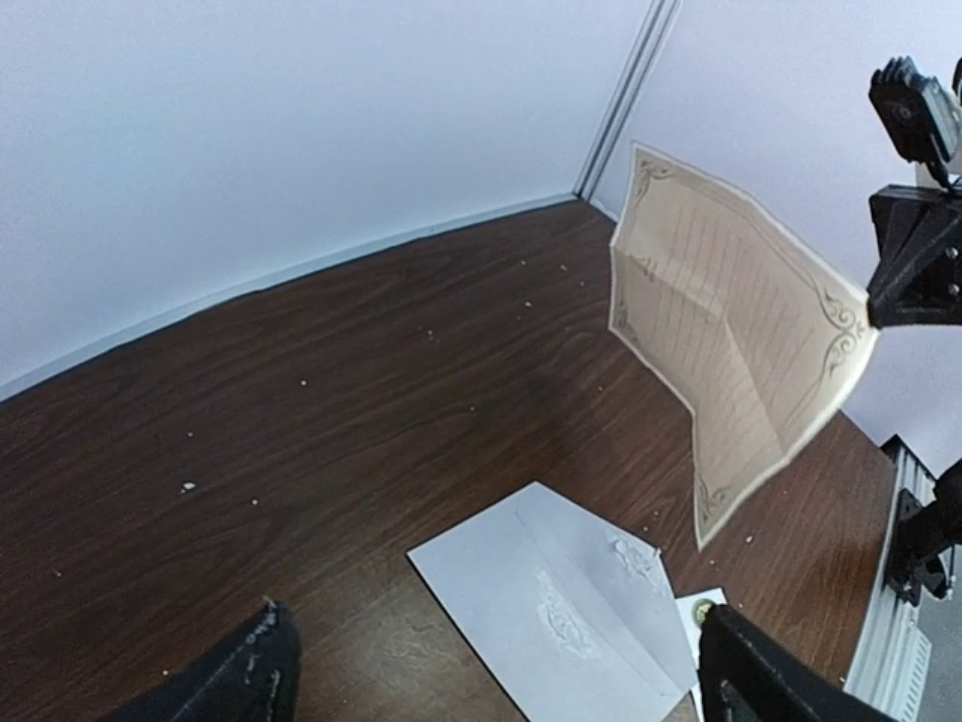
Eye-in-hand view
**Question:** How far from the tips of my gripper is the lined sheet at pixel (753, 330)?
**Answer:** About 0.224 m.

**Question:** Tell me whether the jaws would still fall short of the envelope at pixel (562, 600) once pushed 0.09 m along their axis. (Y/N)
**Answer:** Y.

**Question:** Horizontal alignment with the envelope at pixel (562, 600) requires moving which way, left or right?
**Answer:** Right.

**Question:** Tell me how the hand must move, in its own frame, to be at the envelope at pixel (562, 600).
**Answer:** Right: 0.049 m, down: 0.215 m, forward: 0.193 m.

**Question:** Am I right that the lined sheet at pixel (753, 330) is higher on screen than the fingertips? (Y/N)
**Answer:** Y.

